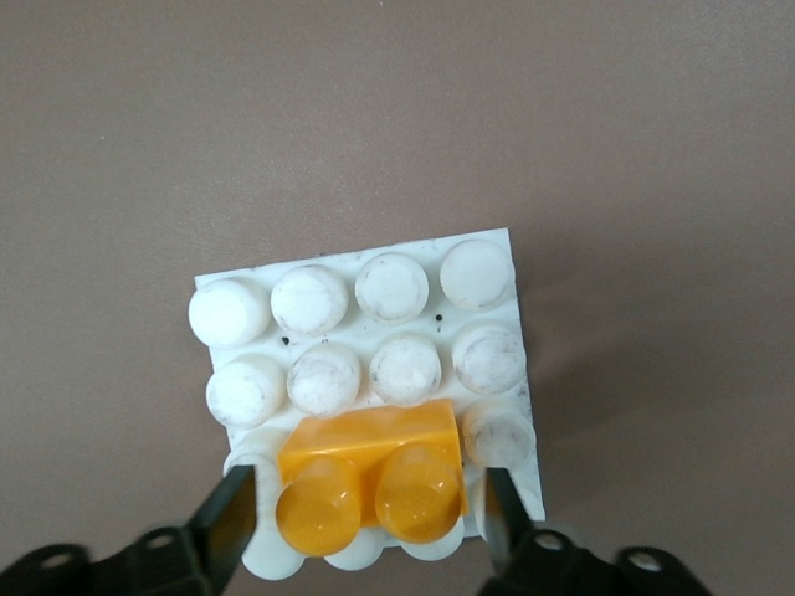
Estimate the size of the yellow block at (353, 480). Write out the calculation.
Actual span: about 5.7 cm
Endpoints: (283, 490), (461, 467)
Apparent span = sqrt((461 - 283)^2 + (490 - 467)^2) = 179 px
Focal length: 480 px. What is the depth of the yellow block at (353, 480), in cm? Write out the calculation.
Depth = focal length * actual span / apparent span = 480 * 5.7 / 179 = 15.3 cm
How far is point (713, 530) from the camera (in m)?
0.208
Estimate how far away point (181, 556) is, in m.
0.103
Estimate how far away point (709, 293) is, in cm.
19.4
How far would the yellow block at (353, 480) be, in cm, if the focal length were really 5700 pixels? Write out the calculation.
Depth = focal length * actual span / apparent span = 5700 * 5.7 / 179 = 181.5 cm
